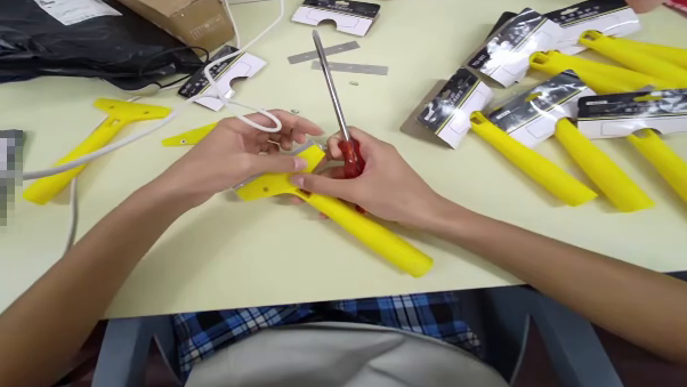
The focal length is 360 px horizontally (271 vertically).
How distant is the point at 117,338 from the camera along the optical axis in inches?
19.24

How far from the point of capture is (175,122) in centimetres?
41.9

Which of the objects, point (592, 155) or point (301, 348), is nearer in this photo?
point (592, 155)

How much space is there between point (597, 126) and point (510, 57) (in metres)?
0.14

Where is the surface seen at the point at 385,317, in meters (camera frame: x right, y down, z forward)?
(0.049, 0.200, 0.541)

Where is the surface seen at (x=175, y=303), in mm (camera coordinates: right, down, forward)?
(-168, 139, 387)

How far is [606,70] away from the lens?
432 mm

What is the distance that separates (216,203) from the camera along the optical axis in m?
0.39

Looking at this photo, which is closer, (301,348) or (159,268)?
(159,268)

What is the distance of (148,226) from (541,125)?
16.35 inches

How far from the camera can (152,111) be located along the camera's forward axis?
418mm

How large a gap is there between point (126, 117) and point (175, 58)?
0.387 ft

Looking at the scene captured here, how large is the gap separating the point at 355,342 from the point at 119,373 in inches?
10.80

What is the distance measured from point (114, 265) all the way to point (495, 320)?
0.56m

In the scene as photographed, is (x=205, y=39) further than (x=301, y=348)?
No

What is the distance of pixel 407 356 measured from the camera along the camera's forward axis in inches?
18.78

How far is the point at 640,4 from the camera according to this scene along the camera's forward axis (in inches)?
18.23

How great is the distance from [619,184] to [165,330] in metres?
0.61

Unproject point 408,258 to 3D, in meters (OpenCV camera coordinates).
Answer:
(0.056, 0.071, 0.362)

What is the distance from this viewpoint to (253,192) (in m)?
0.36

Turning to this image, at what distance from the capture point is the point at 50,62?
0.991ft
